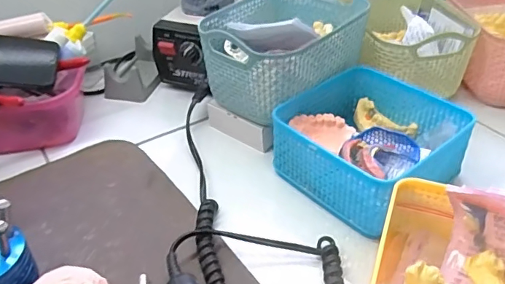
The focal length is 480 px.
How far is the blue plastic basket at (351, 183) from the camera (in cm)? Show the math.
Opposite edges: (287, 100), (451, 182)
True size ≈ 16.5 cm
Size in the image = √((451 - 287)² + (182 - 100)²) = 183 px
Distance from the camera = focal length × true size / size in the image = 480 × 16.5 / 183 = 43.3 cm
